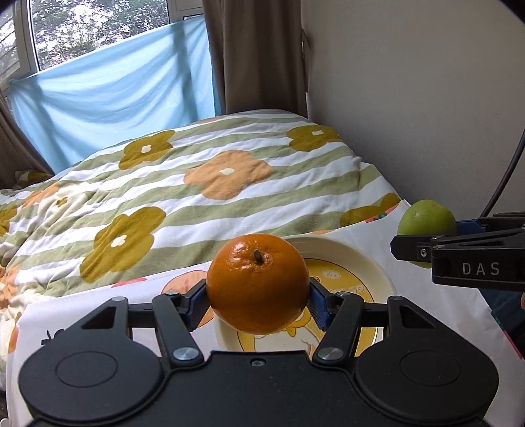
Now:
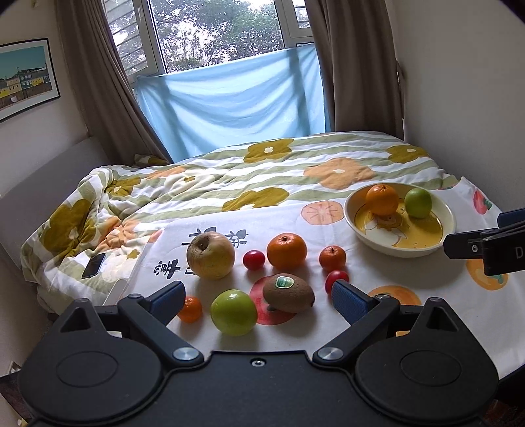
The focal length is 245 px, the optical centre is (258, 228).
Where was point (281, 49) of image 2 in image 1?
[165, 25]
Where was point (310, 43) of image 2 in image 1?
[199, 15]
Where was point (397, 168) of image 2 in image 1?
[301, 159]
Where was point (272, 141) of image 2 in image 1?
[151, 136]
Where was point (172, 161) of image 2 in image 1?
[52, 172]
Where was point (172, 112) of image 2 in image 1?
[46, 115]
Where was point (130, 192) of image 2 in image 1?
[7, 229]
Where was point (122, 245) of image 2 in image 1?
[8, 305]
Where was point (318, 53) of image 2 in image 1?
[208, 26]
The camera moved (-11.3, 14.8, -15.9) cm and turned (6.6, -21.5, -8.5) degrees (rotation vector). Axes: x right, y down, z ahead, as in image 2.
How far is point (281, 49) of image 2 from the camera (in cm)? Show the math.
Same point in image 1: (165, 25)
Lens distortion: too large to triangulate
Estimated depth ≈ 130.5 cm
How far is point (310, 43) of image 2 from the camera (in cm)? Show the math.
Same point in image 1: (199, 15)
Lens distortion: too large to triangulate
Estimated depth ≈ 126.5 cm
